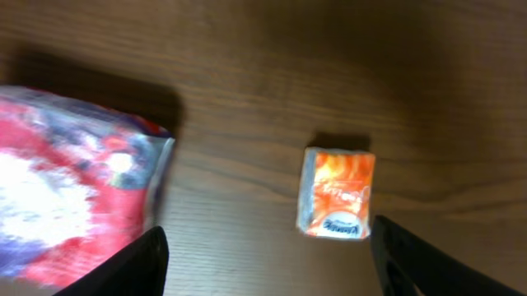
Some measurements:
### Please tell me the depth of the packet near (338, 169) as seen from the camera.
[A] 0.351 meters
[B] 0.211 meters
[B] 0.211 meters

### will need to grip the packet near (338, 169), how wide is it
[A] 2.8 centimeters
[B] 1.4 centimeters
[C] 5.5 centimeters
[C] 5.5 centimeters

